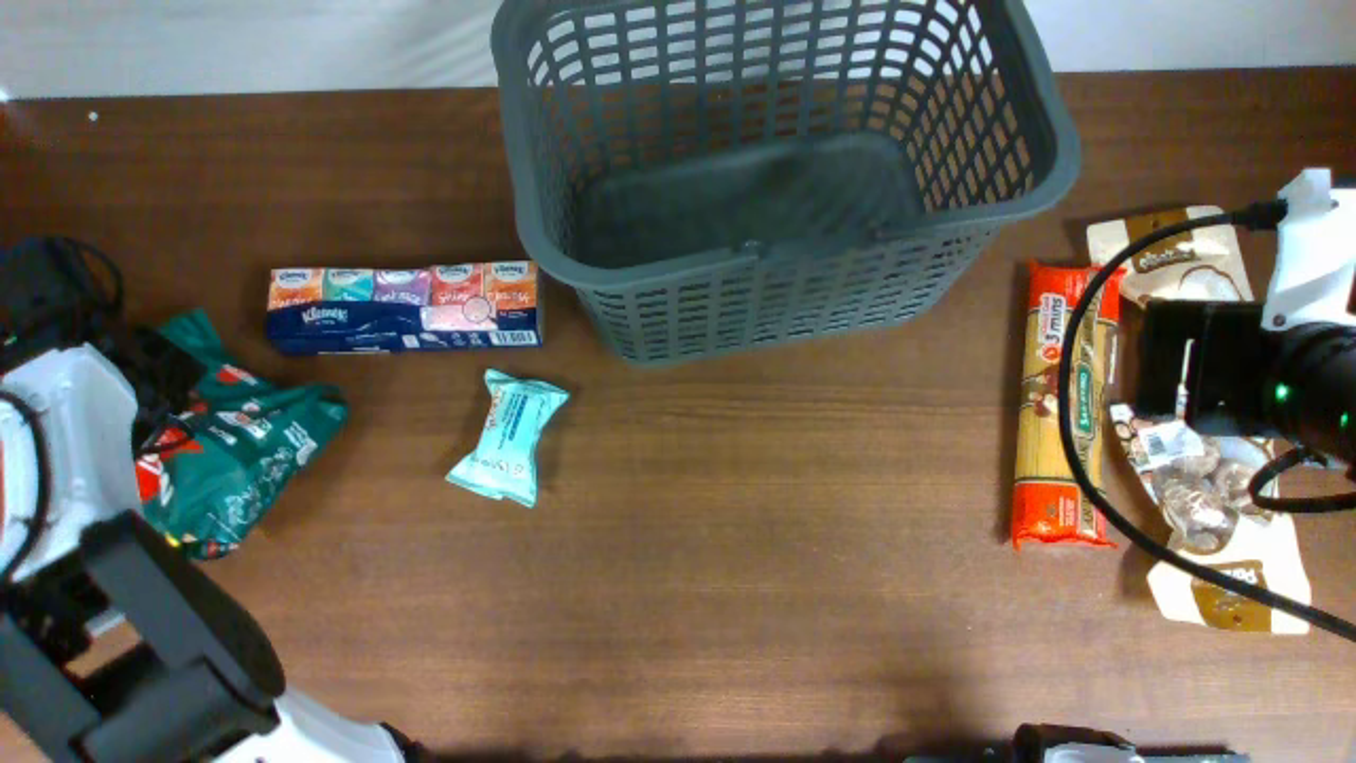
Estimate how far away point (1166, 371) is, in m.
0.512
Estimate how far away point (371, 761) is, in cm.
64.9
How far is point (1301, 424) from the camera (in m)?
0.425
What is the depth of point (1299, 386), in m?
0.441
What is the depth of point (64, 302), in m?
0.656
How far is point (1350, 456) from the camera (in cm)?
36.8
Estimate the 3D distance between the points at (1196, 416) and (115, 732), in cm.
55.8
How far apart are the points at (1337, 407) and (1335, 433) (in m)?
0.011
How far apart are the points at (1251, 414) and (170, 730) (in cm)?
56.1
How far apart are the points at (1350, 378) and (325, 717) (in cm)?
59.2
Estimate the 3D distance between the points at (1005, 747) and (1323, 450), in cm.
39.3
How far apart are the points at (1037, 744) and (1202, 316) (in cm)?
35.5
